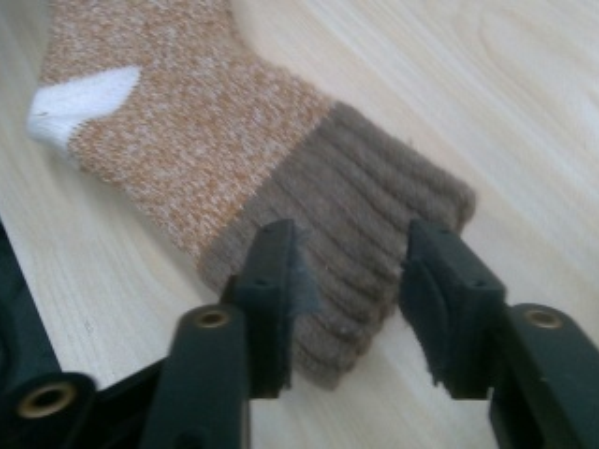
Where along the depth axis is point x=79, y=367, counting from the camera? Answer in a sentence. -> The depth is 0.17 metres.
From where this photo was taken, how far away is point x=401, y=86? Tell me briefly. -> Maybe 0.20 metres.
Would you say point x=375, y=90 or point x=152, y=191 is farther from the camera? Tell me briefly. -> Point x=375, y=90, I'd say.
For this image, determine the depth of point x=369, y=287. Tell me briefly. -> About 0.12 metres.
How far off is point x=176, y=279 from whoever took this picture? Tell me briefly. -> Looks like 0.18 metres.
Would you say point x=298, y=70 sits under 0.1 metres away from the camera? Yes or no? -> No
